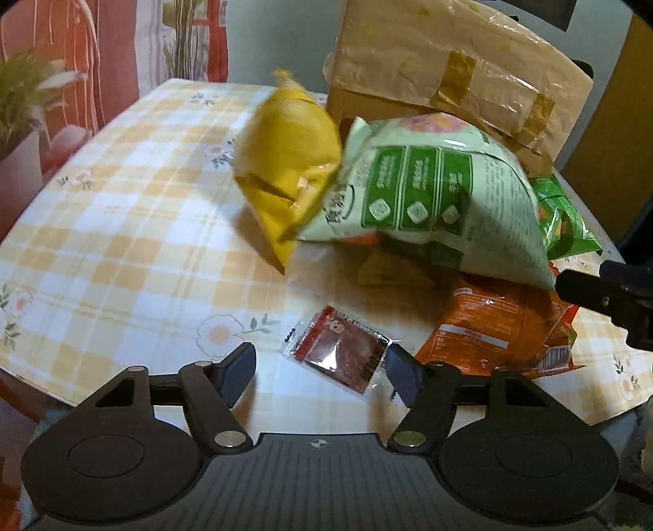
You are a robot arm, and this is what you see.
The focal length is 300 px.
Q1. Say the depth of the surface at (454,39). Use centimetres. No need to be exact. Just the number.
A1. 20

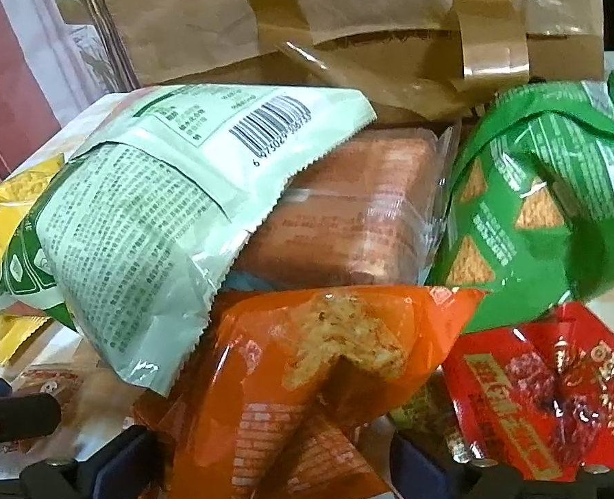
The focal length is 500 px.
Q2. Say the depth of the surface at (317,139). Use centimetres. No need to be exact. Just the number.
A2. 20

